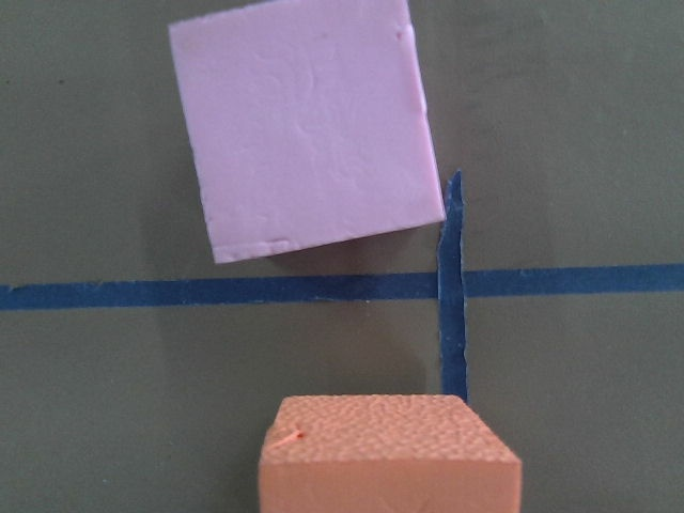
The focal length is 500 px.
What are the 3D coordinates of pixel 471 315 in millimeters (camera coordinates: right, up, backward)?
(48, -21, -182)

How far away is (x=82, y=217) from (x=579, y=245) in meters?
0.19

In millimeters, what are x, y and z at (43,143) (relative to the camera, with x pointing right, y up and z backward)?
(-114, 44, -189)

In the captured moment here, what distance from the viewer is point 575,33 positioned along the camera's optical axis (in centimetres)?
17.7

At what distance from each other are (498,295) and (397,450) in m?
0.08

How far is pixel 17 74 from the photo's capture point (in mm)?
189

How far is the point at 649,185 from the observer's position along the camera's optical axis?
6.99 inches

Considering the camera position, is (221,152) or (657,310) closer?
(221,152)

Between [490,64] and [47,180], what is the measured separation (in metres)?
0.17

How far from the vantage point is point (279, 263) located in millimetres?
185

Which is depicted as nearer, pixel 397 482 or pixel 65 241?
pixel 397 482

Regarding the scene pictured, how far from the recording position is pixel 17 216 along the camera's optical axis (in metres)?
0.19

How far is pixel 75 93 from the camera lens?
18.8cm

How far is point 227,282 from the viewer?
18.7cm

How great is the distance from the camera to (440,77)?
0.590 ft

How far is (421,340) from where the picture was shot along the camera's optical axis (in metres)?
0.18

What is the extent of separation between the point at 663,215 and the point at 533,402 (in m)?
0.08

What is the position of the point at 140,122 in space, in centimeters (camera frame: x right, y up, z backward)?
(-7.6, 5.1, -18.7)

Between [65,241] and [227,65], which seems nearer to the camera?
[227,65]

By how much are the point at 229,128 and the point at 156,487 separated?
145 millimetres

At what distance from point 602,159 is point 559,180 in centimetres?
1.7
